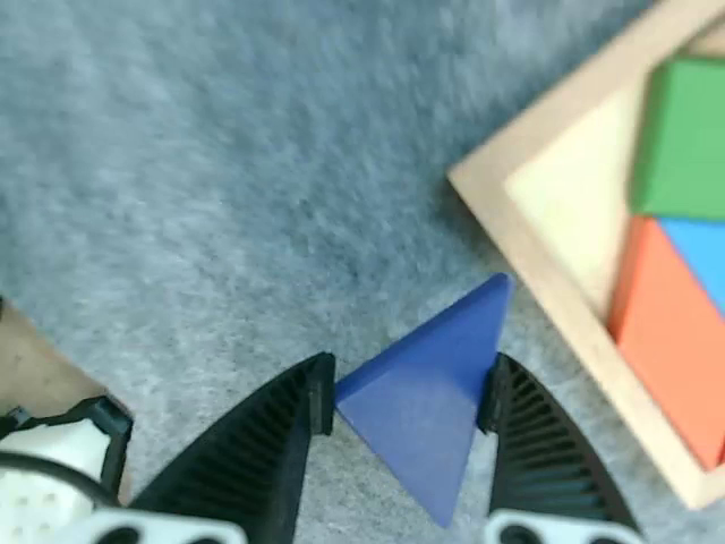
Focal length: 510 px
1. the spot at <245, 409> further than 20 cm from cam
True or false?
False
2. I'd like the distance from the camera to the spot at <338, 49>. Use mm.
129 mm
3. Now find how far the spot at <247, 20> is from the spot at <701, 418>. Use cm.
15.9 cm
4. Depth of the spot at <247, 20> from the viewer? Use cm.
12.8 cm
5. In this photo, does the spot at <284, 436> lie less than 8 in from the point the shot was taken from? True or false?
True
